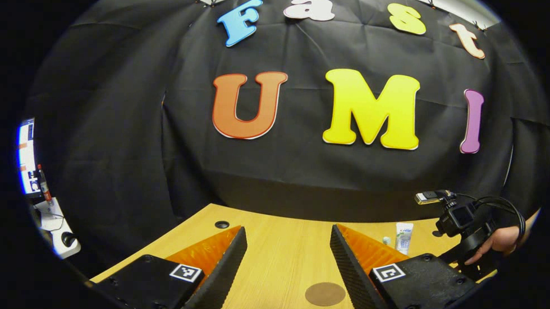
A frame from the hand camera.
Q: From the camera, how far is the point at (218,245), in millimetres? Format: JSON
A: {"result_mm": 110}
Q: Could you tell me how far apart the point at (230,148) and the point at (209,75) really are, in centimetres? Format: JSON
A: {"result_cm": 36.5}
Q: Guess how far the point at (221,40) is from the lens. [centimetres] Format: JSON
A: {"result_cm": 63.6}
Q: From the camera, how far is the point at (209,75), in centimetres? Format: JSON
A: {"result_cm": 65.7}
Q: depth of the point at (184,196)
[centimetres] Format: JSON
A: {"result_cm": 71.3}
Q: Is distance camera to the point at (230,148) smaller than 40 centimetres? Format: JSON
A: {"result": false}
